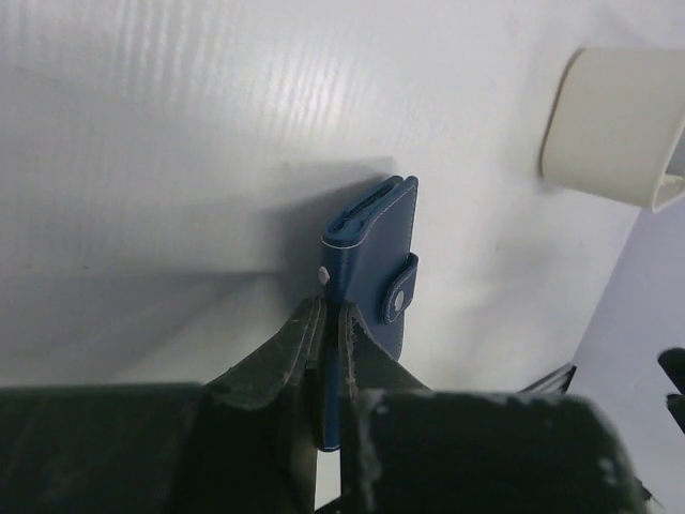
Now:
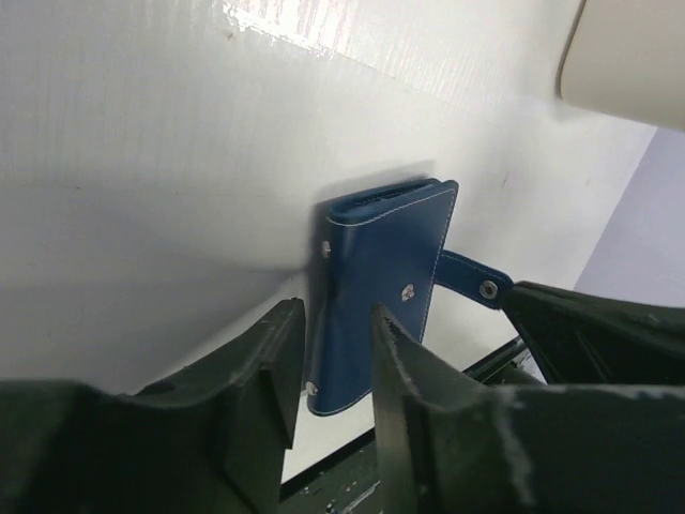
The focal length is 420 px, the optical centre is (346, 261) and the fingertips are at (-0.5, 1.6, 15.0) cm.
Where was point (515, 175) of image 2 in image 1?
[507, 242]
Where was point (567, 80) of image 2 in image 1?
[548, 161]
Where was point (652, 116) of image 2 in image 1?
[618, 196]
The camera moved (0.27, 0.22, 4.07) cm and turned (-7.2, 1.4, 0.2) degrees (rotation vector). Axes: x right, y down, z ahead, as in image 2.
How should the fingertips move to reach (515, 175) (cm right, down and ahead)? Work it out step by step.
In image 1: (507, 242)
Lens distortion: small
Without the rotation = (507, 242) rotated by (7.2, -1.4, -0.2) degrees = (497, 188)
Parallax in x = 497 − 515 = -18 px
Pixels from centre = 497 − 346 = 151 px
Depth = (focal length × move right − pixels from centre × move ahead) ÷ parallax = (420 × 0.27 − 151 × 4.07) ÷ (-18) = (113.4 − 614.57) ÷ (-18) = -501.17 ÷ (-18) = 27.8 cm
Right of the camera = (x − centre x) × depth ÷ focal length = (515 − 346) × 27.8 ÷ 420 = 11.2 cm
Down from the camera = (y − centre y) × depth ÷ focal length = (175 − 261) × 27.8 ÷ 420 = -5.7 cm
Offset = (right, down, depth) − fingertips = (11.2, -5.7, 27.8) − (-0.5, 1.6, 15.0) = (11.7, -7.3, 12.8) cm
Would the fingertips close on that exact spot? no
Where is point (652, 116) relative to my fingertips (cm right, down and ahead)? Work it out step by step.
In image 1: (618, 196)
Lens distortion: small
Without the rotation = (618, 196) rotated by (7.2, -1.4, -0.2) degrees = (611, 141)
Parallax in x = 611 − 652 = -41 px
Pixels from centre = 611 − 346 = 265 px
Depth = (focal length × move right − pixels from centre × move ahead) ÷ parallax = (420 × 0.27 − 265 × 4.07) ÷ (-41) = (113.4 − 1078.55) ÷ (-41) = -965.15 ÷ (-41) = 23.5 cm
Right of the camera ≈ 17.4 cm
Down from the camera ≈ -8.3 cm
Offset = (right, down, depth) − fingertips = (17.4, -8.3, 23.5) − (-0.5, 1.6, 15.0) = (17.9, -9.9, 8.5) cm
Would the fingertips close on that exact spot? no
